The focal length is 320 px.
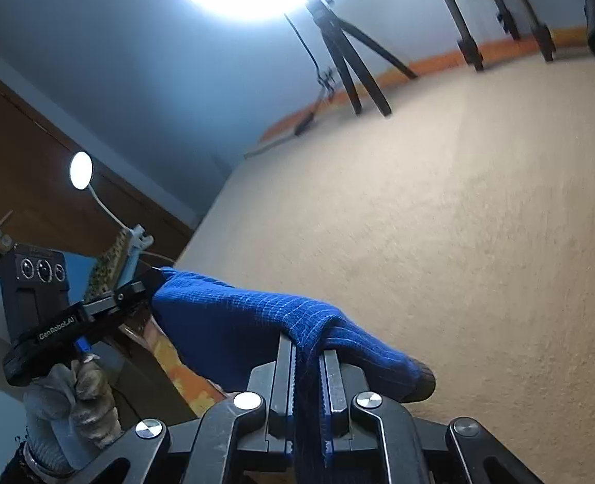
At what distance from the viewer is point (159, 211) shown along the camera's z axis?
174.4cm

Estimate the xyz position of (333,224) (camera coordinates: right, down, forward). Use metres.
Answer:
(0.044, -0.021, 0.394)

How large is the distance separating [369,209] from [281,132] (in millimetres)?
447

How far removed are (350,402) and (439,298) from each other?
190 mm

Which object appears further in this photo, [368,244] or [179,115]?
[179,115]

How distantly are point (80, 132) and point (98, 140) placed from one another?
0.123m

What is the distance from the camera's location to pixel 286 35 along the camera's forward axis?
22.54 inches

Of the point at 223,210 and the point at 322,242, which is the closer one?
the point at 322,242

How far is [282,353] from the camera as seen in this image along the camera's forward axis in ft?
0.349

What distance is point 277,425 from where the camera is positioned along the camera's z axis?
7.5cm

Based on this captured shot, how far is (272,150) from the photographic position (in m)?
0.700

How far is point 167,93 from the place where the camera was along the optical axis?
3.024 feet

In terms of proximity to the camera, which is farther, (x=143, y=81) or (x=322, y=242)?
(x=143, y=81)

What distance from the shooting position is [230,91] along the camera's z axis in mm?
808

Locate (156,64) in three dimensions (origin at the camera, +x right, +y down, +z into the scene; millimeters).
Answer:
(-431, -543, 807)

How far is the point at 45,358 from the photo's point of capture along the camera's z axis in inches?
6.56

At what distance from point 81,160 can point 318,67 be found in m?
0.694

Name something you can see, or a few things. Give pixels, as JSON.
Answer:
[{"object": "wooden door", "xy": [2, 169]}, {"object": "blue pants", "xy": [244, 315]}]
